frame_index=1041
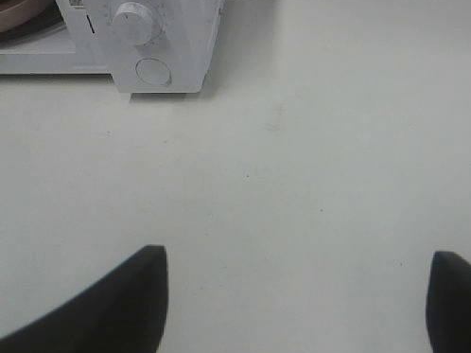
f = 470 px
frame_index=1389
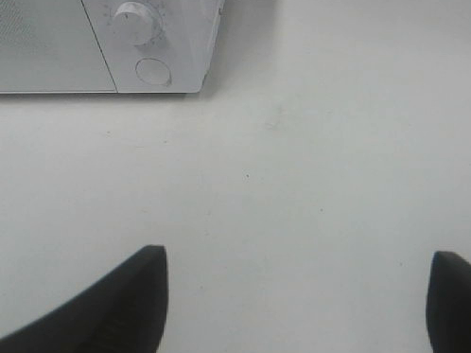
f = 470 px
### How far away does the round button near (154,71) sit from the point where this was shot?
Approximately 49.3 centimeters.

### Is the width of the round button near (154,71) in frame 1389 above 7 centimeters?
No.

